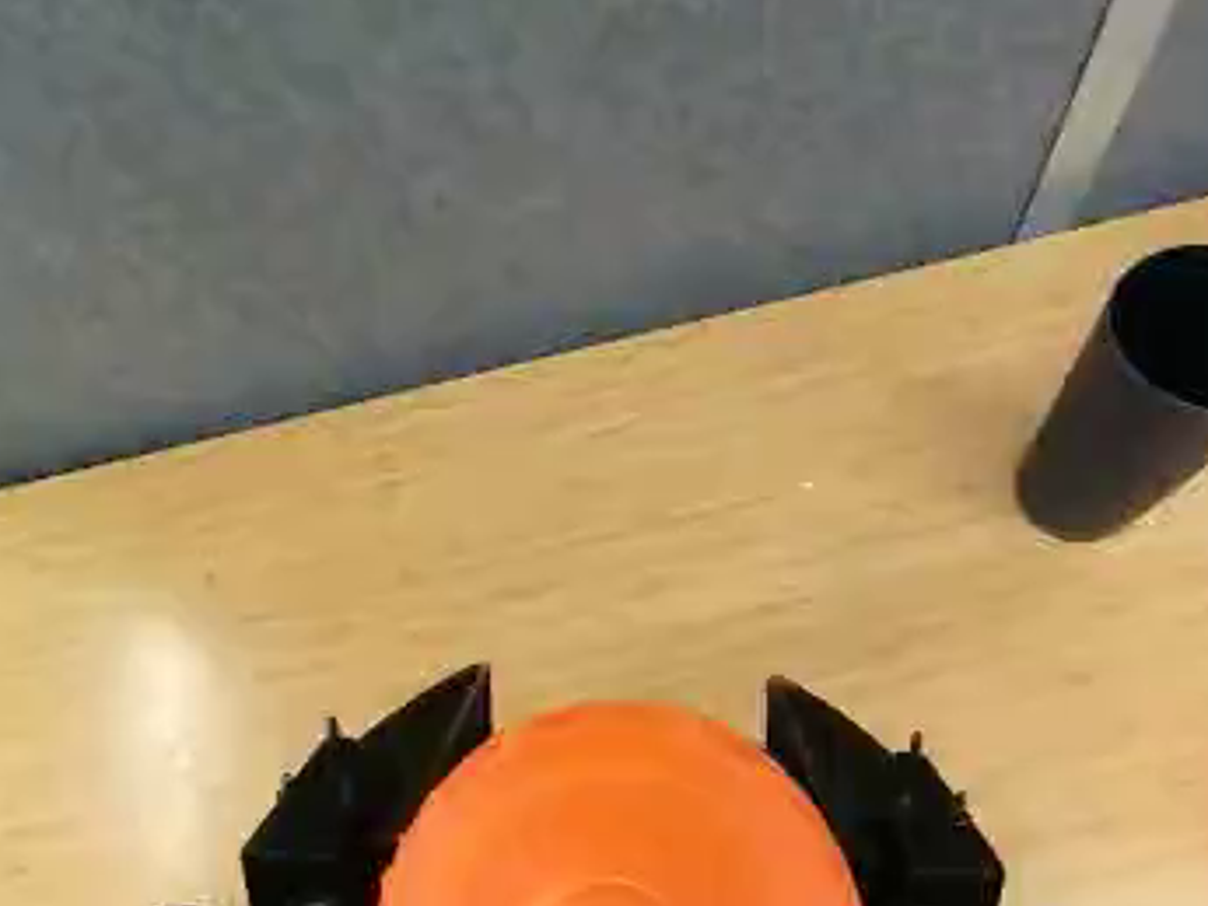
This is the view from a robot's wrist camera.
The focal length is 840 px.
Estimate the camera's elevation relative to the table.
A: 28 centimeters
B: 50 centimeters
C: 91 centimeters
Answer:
B
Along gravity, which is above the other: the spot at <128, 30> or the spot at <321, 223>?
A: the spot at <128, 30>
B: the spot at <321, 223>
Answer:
A
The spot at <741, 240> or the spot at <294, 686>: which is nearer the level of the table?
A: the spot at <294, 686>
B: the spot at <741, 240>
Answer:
A
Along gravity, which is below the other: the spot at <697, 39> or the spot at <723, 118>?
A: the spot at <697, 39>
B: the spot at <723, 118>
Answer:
B
